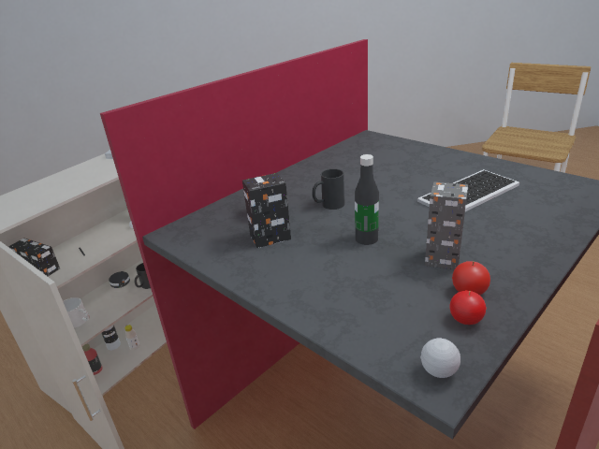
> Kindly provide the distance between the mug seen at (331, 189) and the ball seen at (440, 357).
666 millimetres
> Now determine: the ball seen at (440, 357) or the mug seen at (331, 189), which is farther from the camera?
the mug
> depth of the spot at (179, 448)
1681 millimetres
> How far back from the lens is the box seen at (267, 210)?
1187 millimetres
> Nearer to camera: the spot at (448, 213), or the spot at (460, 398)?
the spot at (460, 398)
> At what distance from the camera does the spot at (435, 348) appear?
798 millimetres
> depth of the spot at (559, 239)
1163 millimetres
